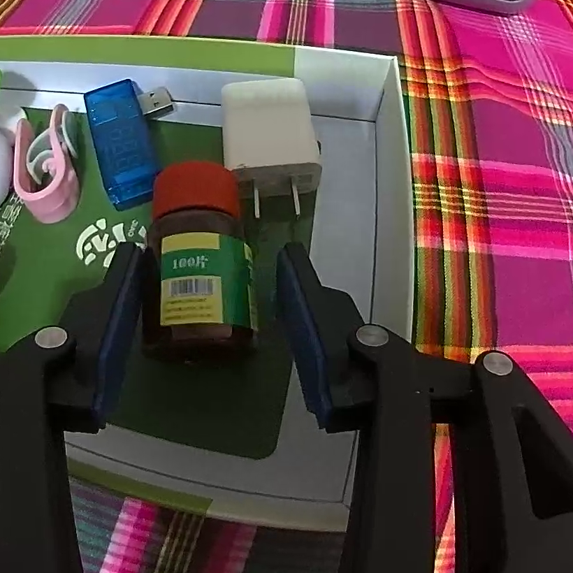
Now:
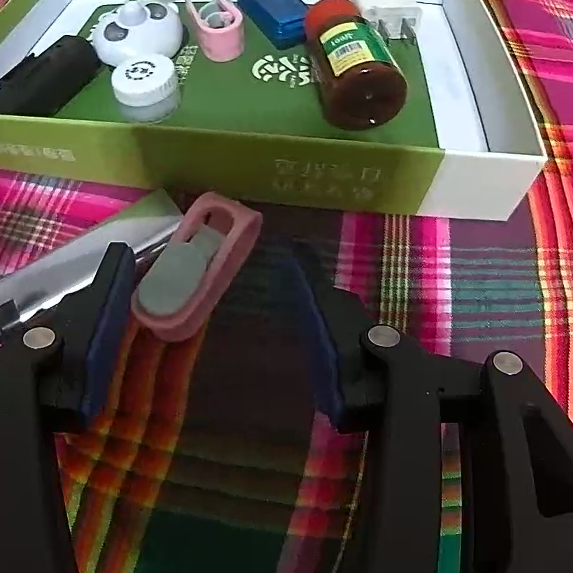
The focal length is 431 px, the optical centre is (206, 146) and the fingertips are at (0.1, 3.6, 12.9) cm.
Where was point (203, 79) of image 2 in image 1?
[22, 249]
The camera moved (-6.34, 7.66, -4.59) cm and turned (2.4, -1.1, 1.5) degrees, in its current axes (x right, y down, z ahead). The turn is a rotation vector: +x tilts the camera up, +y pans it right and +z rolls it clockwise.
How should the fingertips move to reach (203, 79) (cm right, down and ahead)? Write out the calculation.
Match in image 1: (22, 249)
Lens distortion: large, but it mostly cancels out here
With the camera's turn undone = (22, 249) rotated by (-2.4, 1.1, -1.5) degrees = (33, 272)
Parallax in y = 272 - 79 = 193 px
Pixels from centre = 272 - 146 = 126 px
Depth = (focal length * move down - pixels from centre * move ahead) / parallax = (431 * 7.66 - 126 * (-4.59)) / 193 = (3301.46 - (-578.34)) / 193 = 3879.8 / 193 = 20.1 cm
Right of the camera = (x - centre x) * depth / focal length = (203 - 206) * 20.1 / 431 = -0.1 cm
Down from the camera = (y - centre y) * depth / focal length = (79 - 146) * 20.1 / 431 = -3.1 cm
Offset = (right, down, depth) - fingertips = (-0.1, -3.1, 20.1) - (0.1, 3.6, 12.9) = (-0.2, -6.7, 7.2) cm
Between the fingers? no
